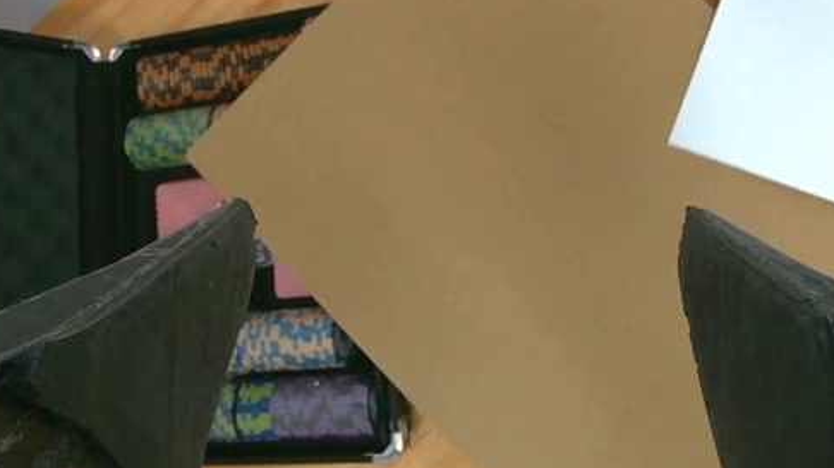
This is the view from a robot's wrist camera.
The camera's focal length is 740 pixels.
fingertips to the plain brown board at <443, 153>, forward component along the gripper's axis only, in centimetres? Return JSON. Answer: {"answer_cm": 20.6}
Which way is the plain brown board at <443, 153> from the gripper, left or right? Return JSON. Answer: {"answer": "left"}
